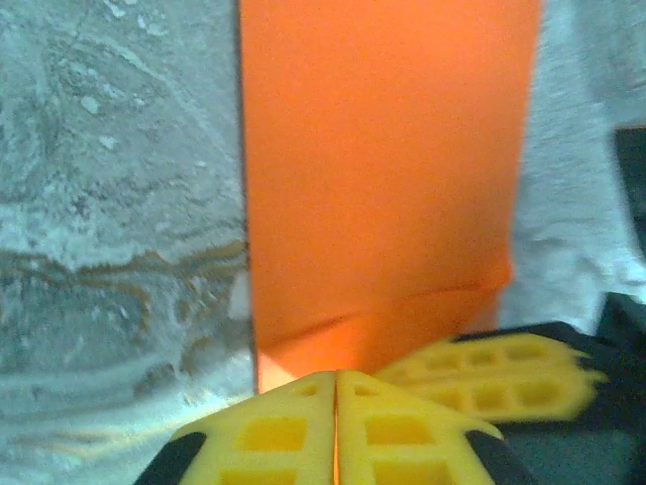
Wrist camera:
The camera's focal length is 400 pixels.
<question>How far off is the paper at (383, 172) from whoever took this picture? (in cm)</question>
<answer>10.8cm.</answer>
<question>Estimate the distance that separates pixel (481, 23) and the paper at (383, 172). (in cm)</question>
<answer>5.2cm.</answer>
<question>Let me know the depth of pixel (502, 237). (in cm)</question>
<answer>14.3cm.</answer>
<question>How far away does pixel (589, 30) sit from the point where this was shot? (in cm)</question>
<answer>13.7cm.</answer>
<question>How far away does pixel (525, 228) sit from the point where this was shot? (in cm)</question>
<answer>14.9cm.</answer>
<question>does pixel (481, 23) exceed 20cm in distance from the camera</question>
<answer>No.</answer>
